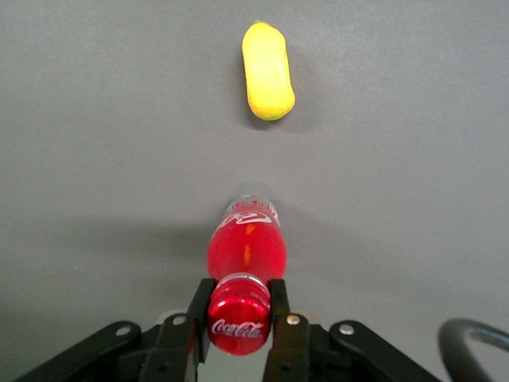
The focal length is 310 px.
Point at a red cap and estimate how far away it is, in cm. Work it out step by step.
Position in the image: (239, 308)
Endpoints: (238, 273), (238, 354)
Size in pixels = 354 − 273 = 81 px
Actual size ≈ 3.2 cm
Distance = focal length × actual size / size in pixels = 310 × 3.2 / 81 = 12.2 cm
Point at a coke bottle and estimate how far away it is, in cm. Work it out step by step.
Position in the image: (246, 254)
Endpoints: (209, 274), (282, 274)
Size in pixels = 282 − 209 = 73 px
Actual size ≈ 4.1 cm
Distance = focal length × actual size / size in pixels = 310 × 4.1 / 73 = 17.4 cm
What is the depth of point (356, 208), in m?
0.326
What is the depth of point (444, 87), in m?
0.304
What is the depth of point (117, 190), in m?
0.324
